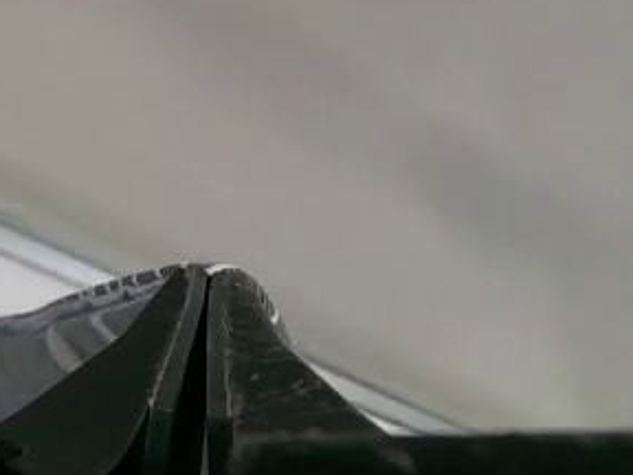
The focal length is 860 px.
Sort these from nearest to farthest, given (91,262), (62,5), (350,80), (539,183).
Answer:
(62,5) < (350,80) < (539,183) < (91,262)

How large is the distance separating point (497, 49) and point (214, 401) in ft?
1.533

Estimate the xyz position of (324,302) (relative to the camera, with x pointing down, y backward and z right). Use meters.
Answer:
(0.055, -0.749, 0.005)

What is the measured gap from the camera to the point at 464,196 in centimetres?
63.3

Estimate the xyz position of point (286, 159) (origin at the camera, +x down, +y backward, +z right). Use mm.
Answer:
(-55, -608, -22)

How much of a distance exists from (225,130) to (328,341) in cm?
28.5

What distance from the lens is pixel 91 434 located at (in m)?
0.078

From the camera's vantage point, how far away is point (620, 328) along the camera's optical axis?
767 mm

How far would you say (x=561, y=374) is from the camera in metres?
0.834

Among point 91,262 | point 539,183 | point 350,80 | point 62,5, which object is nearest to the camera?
point 62,5

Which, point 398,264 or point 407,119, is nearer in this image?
point 407,119

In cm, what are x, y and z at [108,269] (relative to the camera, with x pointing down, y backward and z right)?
(2.6, -68.8, -16.9)

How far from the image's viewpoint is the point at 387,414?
835 millimetres

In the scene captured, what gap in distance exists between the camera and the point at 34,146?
603 mm

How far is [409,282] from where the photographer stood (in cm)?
72.3

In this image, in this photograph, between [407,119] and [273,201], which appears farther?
[273,201]

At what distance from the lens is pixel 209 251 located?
69.6 centimetres

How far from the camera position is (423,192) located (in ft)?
2.068

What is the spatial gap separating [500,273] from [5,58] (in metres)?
0.413

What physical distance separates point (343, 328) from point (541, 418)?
0.258 metres

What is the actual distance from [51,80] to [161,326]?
0.483 m

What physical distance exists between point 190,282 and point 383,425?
2.332 feet

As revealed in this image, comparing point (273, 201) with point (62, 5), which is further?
point (273, 201)
